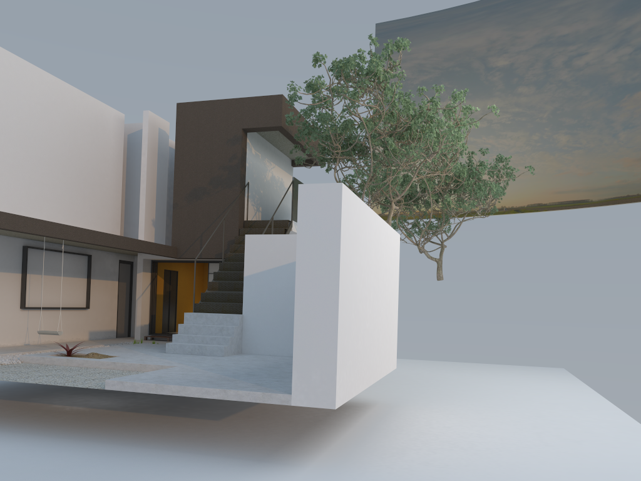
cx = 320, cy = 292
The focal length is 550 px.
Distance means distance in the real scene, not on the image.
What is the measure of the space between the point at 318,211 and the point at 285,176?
10241mm

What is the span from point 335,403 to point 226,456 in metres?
1.43

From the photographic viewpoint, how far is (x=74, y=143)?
12.6 metres

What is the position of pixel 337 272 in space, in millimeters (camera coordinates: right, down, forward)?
(180, -215, 5763)

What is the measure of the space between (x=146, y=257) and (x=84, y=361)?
571cm

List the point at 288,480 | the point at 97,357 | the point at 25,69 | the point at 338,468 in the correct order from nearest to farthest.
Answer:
the point at 288,480 < the point at 338,468 < the point at 97,357 < the point at 25,69

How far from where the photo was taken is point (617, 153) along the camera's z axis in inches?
754

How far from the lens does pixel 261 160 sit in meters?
14.0

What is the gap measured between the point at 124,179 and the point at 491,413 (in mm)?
11306

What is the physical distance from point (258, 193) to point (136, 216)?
11.7 ft

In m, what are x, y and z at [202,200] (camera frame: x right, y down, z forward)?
(-2.80, -2.18, 13.12)

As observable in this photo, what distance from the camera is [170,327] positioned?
15.2 m

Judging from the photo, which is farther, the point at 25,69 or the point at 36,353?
the point at 25,69

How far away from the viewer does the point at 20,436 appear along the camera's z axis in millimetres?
6723

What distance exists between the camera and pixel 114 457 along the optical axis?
5.97 m

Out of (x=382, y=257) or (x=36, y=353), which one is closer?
(x=382, y=257)

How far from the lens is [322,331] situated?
579 centimetres

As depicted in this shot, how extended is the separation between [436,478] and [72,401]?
636 centimetres

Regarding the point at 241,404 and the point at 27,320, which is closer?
the point at 241,404

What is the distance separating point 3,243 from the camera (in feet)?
35.5

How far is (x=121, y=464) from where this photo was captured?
5734mm

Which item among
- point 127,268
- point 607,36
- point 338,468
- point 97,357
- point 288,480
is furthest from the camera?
point 607,36

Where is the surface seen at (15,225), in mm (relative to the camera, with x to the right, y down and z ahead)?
(-4799, -1053, 8691)
